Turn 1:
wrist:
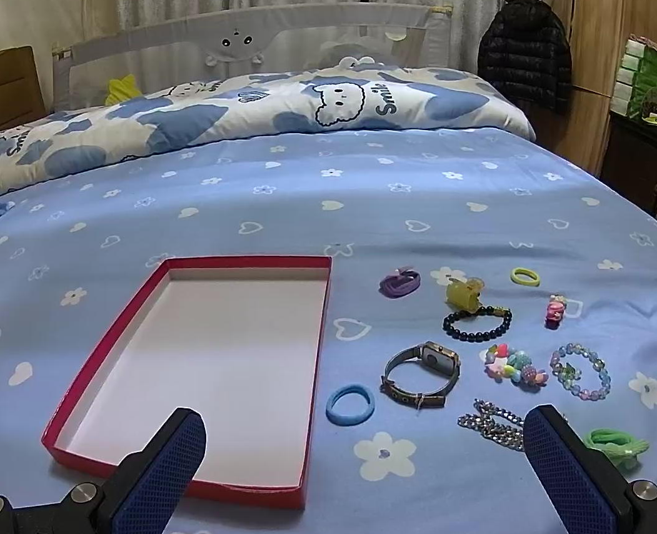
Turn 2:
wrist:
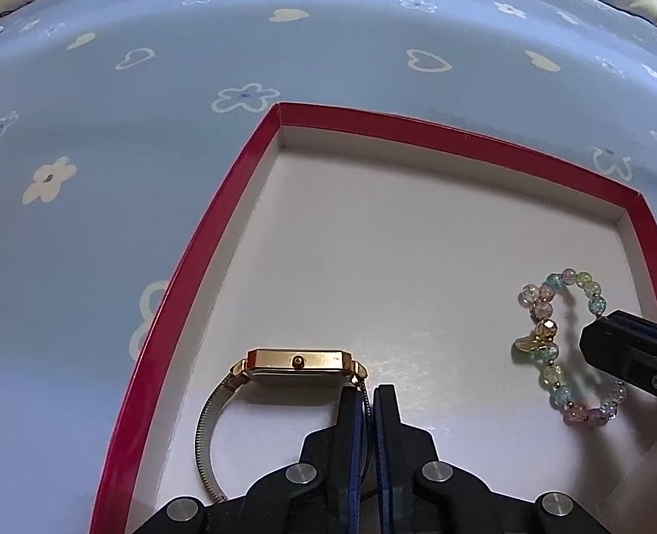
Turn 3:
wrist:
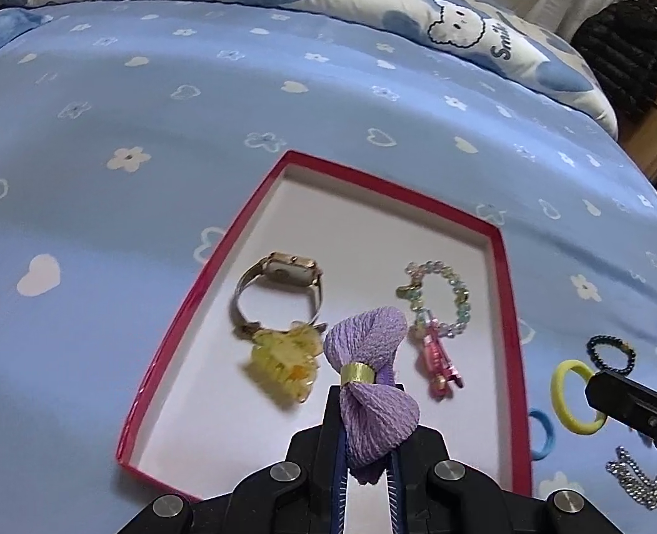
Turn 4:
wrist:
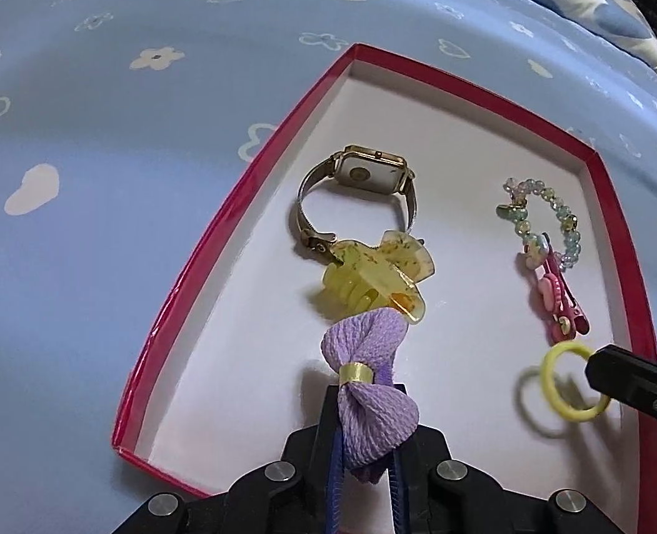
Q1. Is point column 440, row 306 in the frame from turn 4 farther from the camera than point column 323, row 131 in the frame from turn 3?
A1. Nope

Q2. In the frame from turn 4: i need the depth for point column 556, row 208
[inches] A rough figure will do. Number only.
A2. 9

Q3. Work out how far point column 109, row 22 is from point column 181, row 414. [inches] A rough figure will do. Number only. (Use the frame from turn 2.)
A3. 18

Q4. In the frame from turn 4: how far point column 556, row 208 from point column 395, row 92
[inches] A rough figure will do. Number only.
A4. 6

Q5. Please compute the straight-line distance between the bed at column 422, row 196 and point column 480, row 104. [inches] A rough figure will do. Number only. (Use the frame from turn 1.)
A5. 28

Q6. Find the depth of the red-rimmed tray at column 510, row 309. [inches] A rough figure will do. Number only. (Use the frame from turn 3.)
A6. 11

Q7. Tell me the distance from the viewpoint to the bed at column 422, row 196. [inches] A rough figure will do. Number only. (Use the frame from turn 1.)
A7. 26

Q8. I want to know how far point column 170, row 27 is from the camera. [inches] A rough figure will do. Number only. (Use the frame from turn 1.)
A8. 55

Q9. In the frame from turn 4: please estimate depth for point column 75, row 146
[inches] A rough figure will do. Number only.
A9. 7

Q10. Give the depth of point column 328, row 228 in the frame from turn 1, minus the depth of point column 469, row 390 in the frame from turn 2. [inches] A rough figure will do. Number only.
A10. 17

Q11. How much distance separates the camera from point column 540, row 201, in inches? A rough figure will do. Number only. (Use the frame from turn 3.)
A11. 18

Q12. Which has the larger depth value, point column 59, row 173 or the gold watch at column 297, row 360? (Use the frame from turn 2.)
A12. point column 59, row 173

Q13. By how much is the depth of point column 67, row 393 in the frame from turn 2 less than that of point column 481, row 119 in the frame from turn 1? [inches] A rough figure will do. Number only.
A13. 40

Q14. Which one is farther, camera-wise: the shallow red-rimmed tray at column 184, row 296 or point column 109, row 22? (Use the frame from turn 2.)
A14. point column 109, row 22

